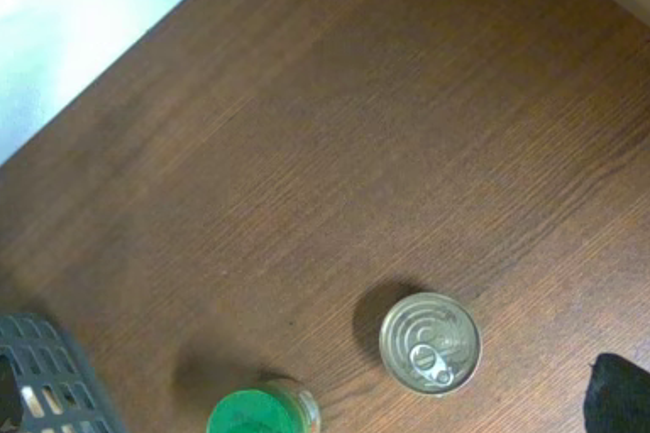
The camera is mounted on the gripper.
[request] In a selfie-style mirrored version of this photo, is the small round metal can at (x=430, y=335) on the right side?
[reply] no
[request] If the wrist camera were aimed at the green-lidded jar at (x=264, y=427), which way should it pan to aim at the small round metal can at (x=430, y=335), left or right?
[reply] right
